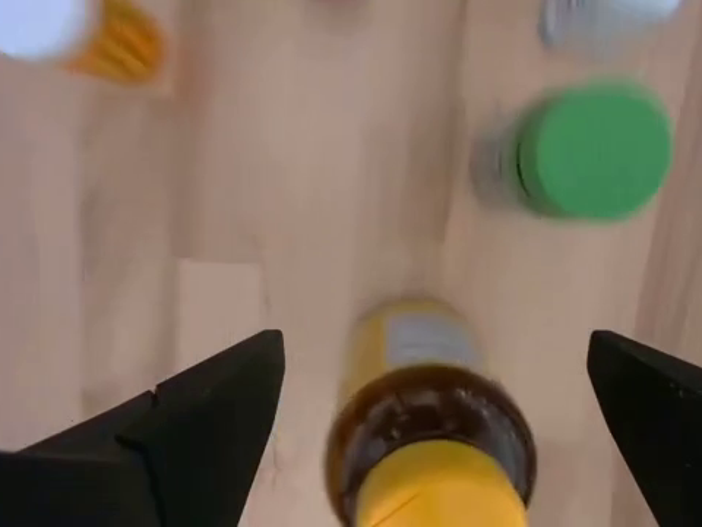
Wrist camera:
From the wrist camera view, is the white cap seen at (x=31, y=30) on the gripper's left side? yes
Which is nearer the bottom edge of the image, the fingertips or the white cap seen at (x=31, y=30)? the fingertips
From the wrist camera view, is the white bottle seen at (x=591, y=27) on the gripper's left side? no
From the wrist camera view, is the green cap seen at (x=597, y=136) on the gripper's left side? no
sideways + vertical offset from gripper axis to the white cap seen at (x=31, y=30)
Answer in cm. left by 13.5; up by 7.5
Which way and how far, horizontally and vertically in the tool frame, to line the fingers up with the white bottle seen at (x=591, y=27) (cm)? right by 8.3; up by 8.4
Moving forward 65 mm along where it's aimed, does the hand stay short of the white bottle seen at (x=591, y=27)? yes
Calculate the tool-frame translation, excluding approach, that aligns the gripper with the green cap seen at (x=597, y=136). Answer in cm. right by 5.0; up by 4.2
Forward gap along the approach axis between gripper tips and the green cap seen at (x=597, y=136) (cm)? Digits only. 5.2
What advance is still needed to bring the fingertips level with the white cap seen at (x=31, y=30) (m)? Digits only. 0.080
